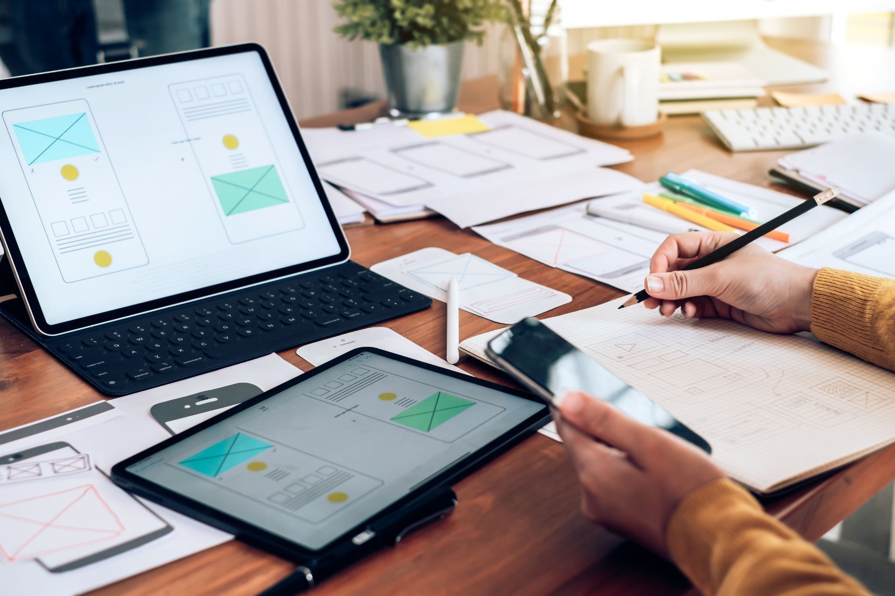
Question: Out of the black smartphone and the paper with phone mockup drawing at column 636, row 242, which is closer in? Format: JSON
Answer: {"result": "black smartphone"}

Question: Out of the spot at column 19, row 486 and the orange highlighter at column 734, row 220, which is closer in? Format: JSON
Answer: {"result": "spot at column 19, row 486"}

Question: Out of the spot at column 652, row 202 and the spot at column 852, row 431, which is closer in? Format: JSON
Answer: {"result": "spot at column 852, row 431"}

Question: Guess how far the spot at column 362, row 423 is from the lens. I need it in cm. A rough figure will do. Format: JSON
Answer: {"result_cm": 74}

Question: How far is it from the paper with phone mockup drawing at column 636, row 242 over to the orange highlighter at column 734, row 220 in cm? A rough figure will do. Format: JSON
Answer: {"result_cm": 8}

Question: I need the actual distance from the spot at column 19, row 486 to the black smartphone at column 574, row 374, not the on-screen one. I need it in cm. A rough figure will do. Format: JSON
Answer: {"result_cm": 32}

